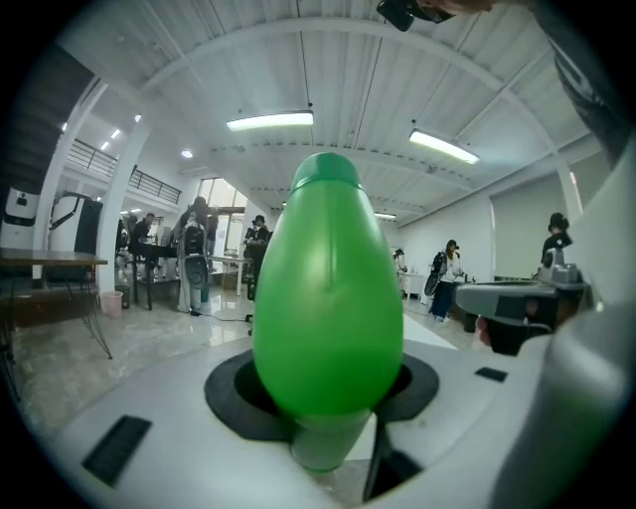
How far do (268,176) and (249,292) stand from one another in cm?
317.9

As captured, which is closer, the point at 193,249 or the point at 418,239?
the point at 193,249

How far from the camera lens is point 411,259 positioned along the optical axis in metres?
5.144

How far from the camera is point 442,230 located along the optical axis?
369.0cm

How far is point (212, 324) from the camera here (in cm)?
151.0

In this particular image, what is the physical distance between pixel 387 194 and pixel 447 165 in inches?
73.03

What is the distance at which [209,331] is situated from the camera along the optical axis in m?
1.352

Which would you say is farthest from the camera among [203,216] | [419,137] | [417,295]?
[417,295]

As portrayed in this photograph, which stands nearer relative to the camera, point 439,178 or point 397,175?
point 439,178

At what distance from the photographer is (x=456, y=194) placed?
9.309 feet

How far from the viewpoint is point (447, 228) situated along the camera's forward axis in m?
3.489

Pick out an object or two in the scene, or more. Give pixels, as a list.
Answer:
- bottle (328, 298)

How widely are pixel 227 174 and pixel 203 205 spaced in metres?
1.970

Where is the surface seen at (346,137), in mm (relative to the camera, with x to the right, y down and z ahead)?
(392, -1949, 2088)

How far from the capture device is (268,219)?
5.487 metres

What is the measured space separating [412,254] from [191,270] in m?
6.168

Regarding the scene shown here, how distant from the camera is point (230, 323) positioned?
5.453ft

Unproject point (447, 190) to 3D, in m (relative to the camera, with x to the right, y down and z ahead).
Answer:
(3.104, -1.632, 2.924)
